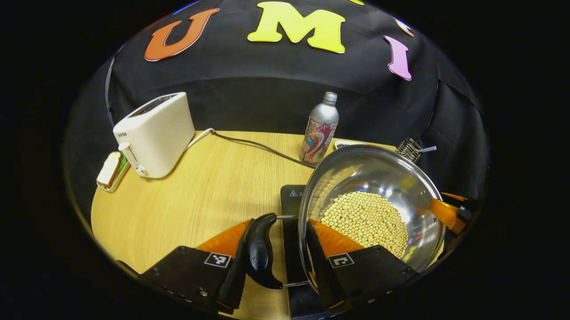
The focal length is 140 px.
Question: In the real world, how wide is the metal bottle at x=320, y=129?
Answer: 5.7 cm

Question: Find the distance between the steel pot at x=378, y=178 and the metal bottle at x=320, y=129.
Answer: 15.2 cm

